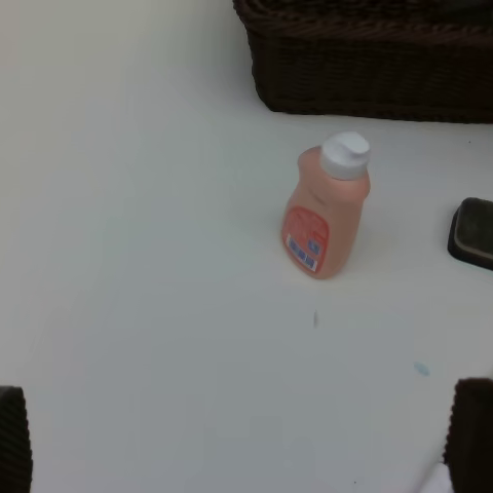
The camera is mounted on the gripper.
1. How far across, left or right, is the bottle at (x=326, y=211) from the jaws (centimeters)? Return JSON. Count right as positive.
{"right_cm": 6.1}
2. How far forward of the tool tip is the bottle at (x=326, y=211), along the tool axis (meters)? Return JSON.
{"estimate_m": 0.256}
